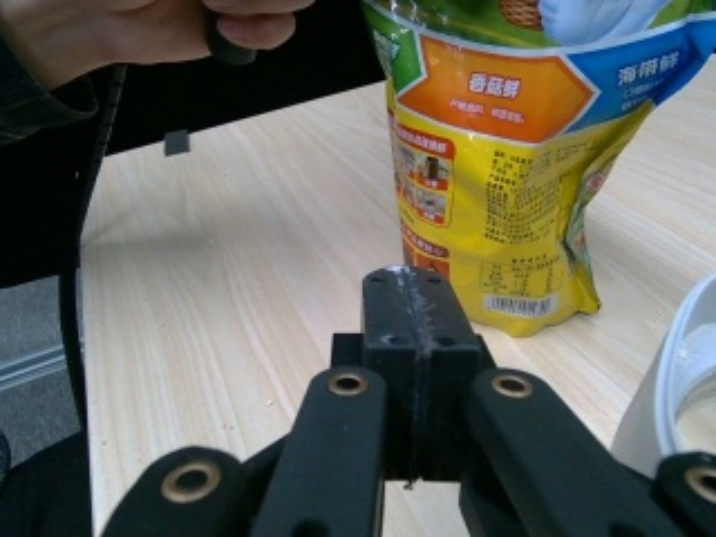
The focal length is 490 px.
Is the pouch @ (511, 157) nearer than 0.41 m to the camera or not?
yes
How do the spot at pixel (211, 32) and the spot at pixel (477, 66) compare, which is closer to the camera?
spot at pixel (477, 66)
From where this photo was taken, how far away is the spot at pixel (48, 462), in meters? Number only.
0.296
